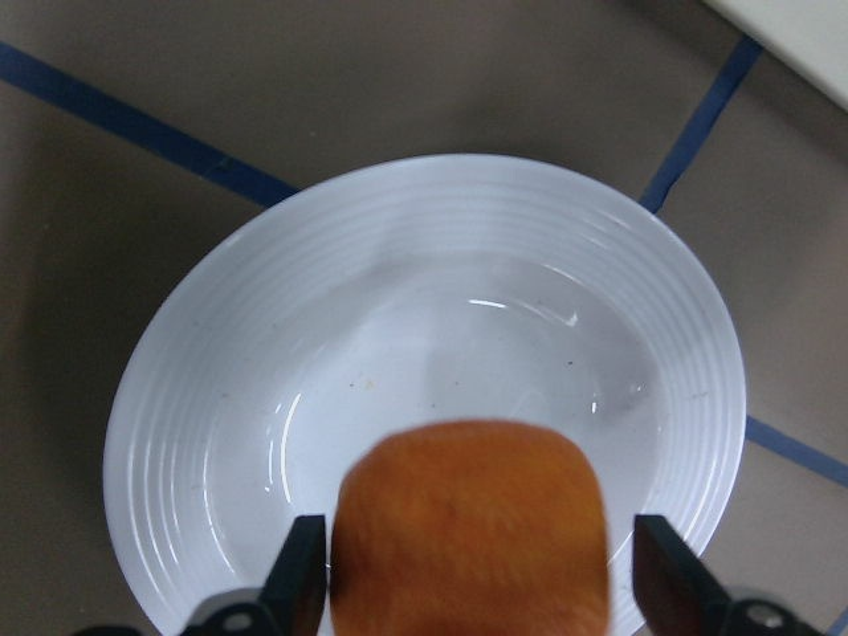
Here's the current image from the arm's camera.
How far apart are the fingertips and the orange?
1.9 cm.
